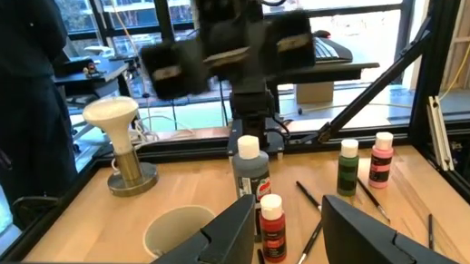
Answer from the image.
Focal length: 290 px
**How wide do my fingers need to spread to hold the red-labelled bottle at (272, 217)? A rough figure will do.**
3 cm

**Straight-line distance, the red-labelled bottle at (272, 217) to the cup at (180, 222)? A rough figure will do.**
11 cm

